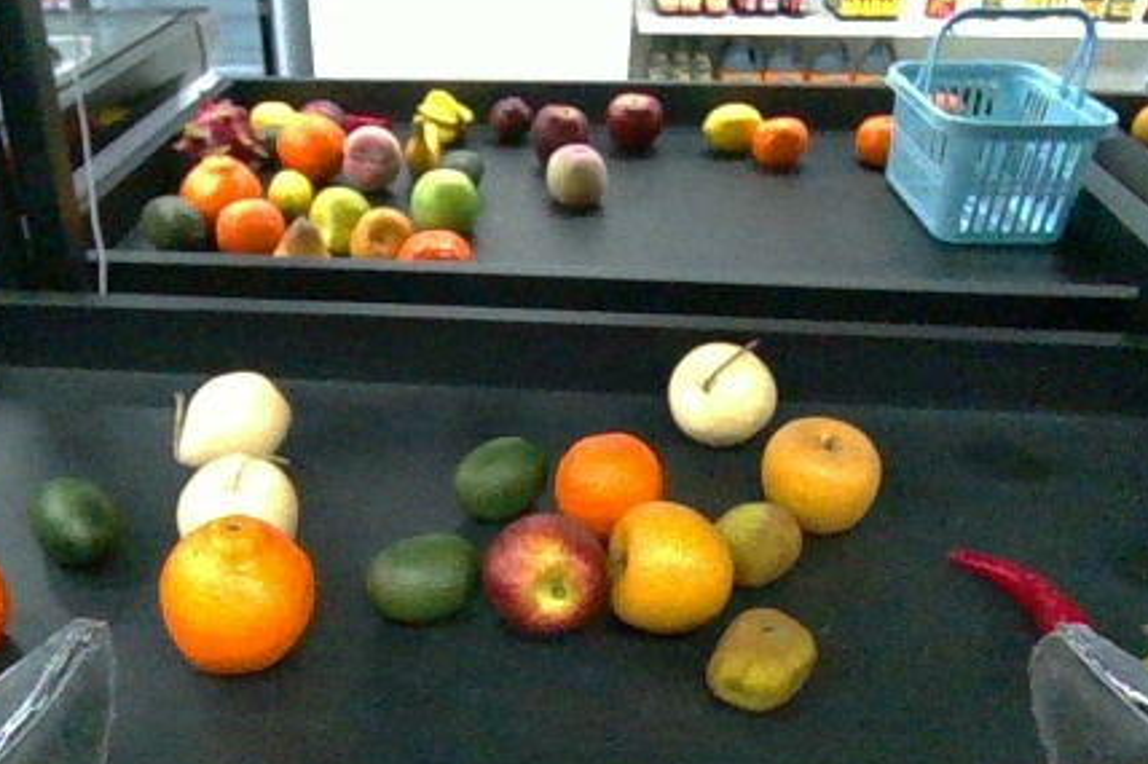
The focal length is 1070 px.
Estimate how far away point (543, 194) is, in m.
1.443
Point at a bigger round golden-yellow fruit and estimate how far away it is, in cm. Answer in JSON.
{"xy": [822, 473], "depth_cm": 77.7}
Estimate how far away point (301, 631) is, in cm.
69.3
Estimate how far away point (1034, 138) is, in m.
1.209
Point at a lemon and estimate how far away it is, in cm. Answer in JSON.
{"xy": [730, 127], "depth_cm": 158.1}
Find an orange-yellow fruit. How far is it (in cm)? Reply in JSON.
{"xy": [671, 564], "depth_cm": 69.0}
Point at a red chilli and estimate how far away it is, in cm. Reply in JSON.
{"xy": [1015, 583], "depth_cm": 73.0}
